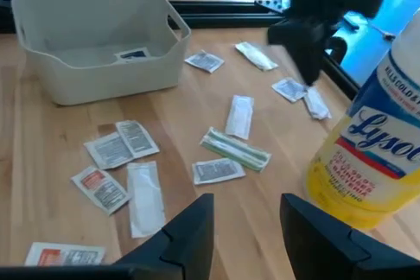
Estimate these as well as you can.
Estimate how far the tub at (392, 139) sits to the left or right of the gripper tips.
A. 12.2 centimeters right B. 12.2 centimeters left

A.

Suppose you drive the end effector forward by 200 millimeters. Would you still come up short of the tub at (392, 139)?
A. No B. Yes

A.

